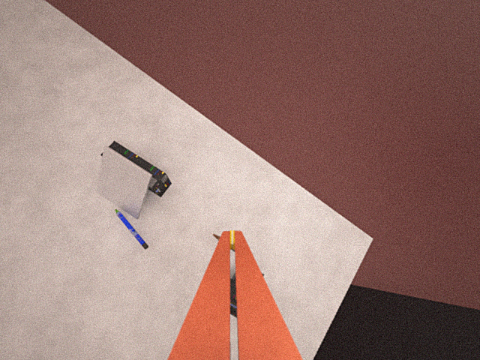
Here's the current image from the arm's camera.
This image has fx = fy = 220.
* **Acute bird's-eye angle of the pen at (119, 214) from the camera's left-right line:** 46°
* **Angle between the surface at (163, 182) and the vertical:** 1°
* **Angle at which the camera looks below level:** 70°
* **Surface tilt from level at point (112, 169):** 47°
